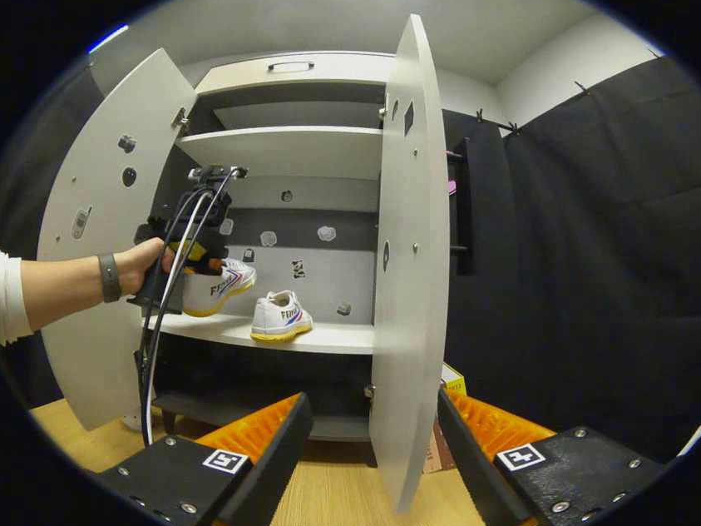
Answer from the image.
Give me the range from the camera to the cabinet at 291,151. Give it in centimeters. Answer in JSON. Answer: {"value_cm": 57.4}
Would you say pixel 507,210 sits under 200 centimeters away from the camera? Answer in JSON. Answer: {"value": true}
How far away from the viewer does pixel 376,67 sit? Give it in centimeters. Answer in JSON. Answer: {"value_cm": 48.3}
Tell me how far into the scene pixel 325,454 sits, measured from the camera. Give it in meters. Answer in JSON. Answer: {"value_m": 0.440}
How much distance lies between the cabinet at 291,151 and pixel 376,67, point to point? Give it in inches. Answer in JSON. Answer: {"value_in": 12.7}
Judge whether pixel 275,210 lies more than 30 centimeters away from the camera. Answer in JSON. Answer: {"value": true}
